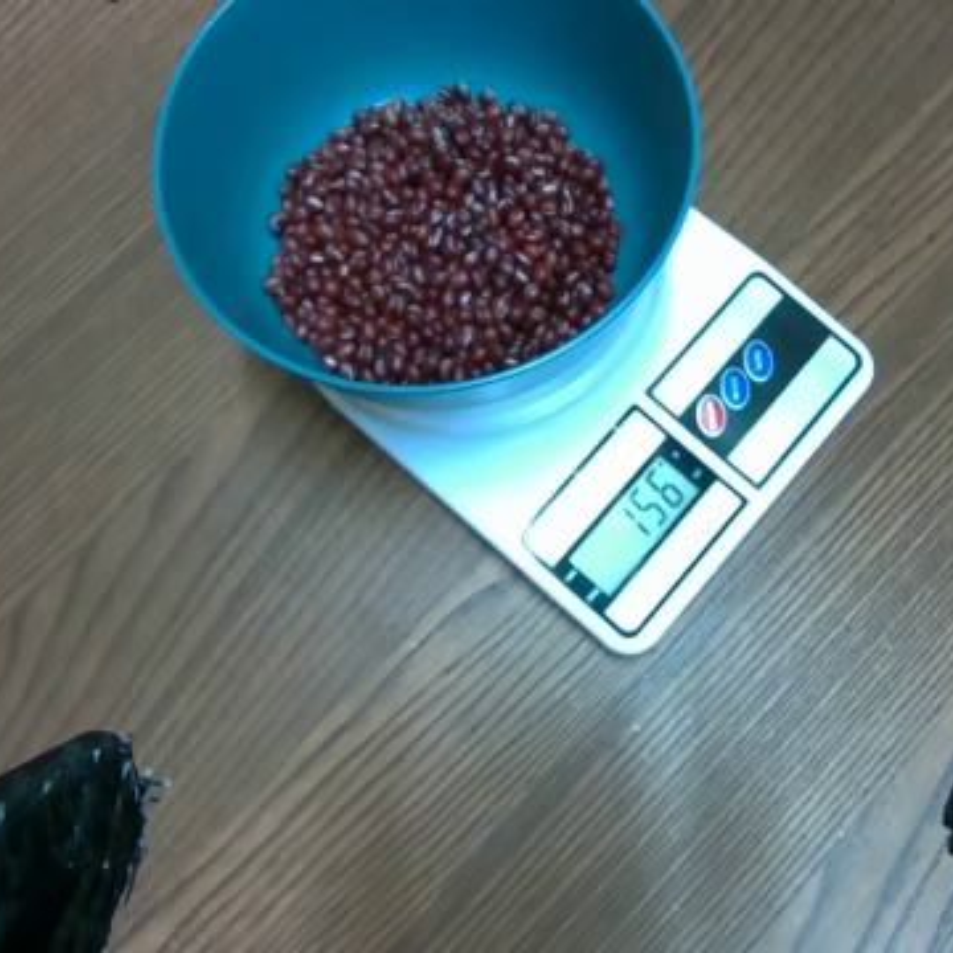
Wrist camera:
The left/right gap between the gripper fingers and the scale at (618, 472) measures twenty-two millimetres to the right.
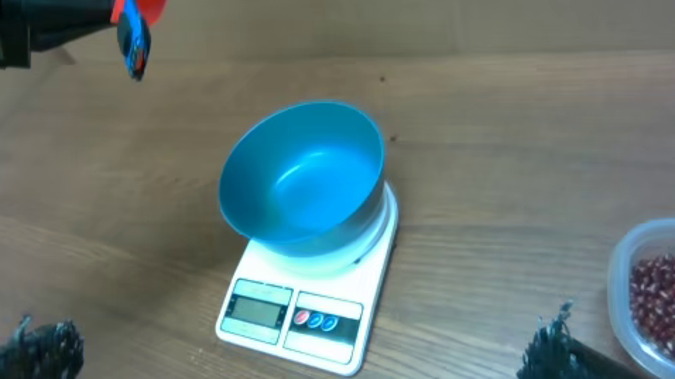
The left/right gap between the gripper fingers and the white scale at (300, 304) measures eight millimetres to the left.
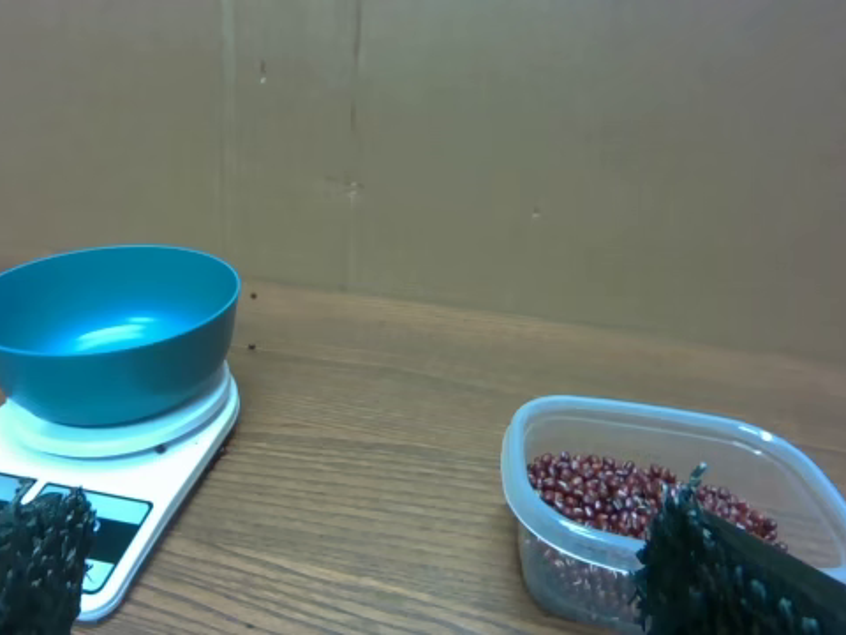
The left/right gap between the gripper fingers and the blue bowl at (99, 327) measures two hundred thirteen millimetres to the left.
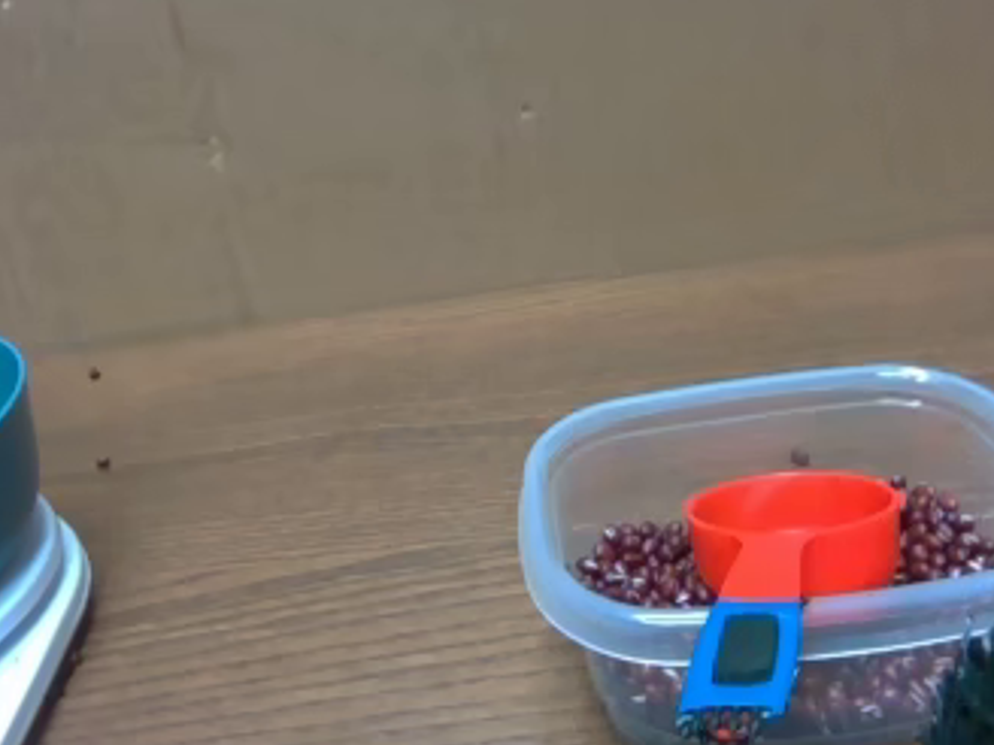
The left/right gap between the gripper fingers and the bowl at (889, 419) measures one hundred forty-three millimetres to the right.
